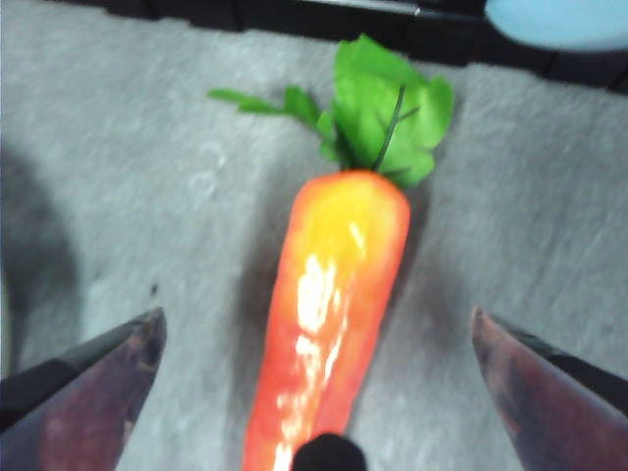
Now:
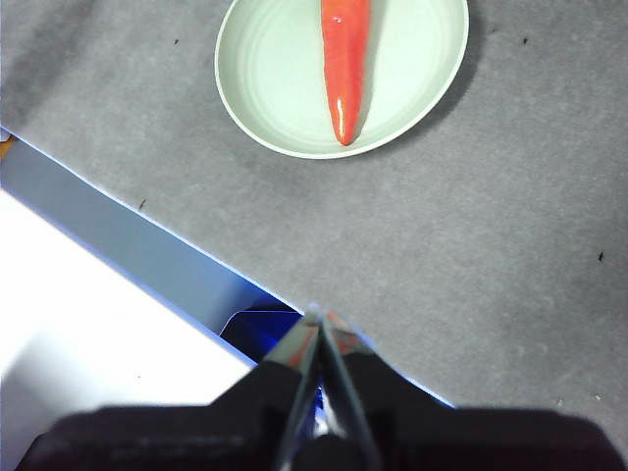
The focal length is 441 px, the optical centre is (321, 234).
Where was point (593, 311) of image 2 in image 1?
out of view
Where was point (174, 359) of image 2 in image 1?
out of view
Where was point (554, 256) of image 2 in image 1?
out of view
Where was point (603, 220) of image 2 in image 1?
out of view
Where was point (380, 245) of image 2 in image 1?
out of view
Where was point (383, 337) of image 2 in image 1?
out of view
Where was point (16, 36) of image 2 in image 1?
out of view
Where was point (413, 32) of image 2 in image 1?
out of view
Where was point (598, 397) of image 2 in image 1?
out of view
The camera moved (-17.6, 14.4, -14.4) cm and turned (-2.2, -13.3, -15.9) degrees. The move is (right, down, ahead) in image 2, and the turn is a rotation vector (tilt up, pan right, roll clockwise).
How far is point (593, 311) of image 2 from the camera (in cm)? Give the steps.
In image 1: out of view, so can't triangulate
Depth ≈ 27.4 cm
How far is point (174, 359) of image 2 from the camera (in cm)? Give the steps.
In image 1: out of view, so can't triangulate
Depth ≈ 32.7 cm
